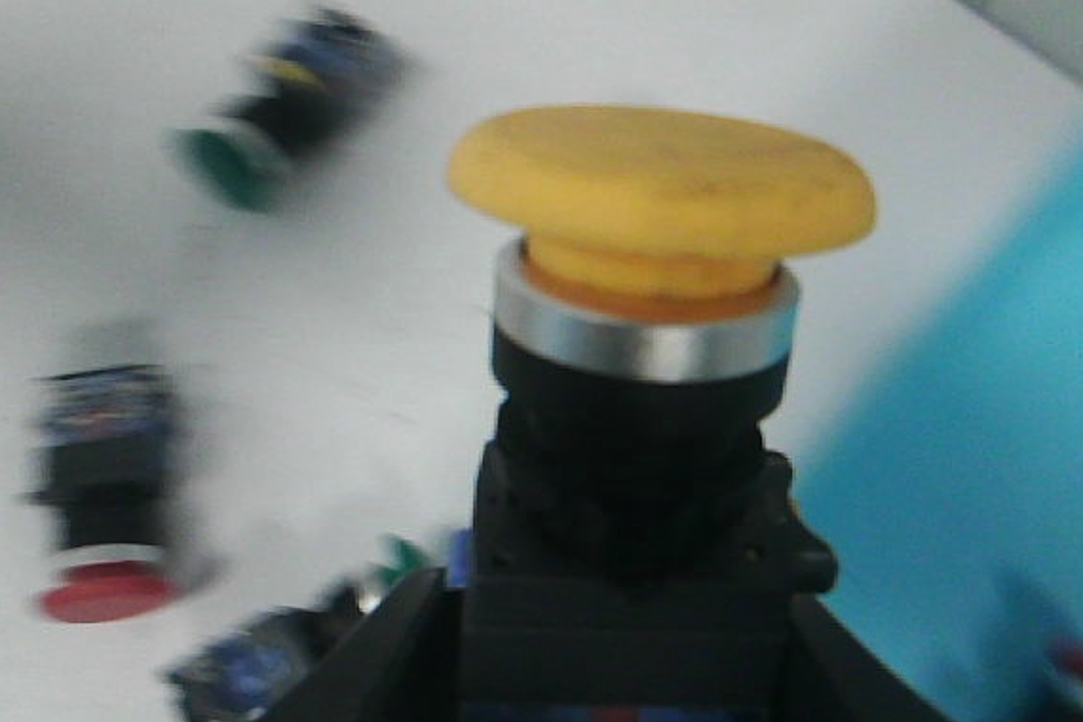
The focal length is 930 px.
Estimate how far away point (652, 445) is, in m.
0.09
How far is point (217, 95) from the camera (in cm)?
37.1
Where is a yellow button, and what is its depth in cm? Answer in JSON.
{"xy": [637, 202], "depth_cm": 8.0}
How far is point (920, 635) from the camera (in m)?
0.33
